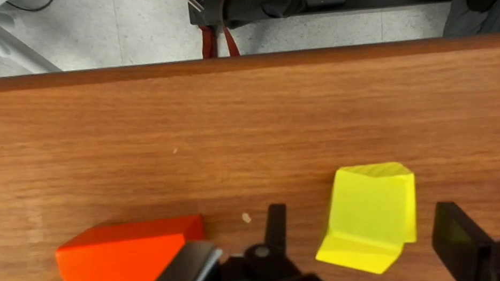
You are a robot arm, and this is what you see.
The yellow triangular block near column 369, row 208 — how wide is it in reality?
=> Close to 3.7cm.
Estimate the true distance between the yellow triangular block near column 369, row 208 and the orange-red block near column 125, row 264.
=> They're about 11.1cm apart.
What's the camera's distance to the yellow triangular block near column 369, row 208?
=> The camera is 16.7cm from the yellow triangular block near column 369, row 208.
